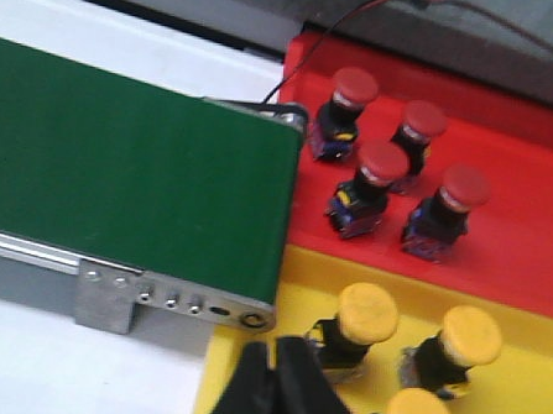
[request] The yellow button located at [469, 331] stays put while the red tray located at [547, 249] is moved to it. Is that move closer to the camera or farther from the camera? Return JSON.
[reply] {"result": "closer"}
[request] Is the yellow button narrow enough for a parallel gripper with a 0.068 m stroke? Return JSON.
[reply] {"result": true}
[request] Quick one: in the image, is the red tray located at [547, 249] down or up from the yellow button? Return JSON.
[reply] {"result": "up"}
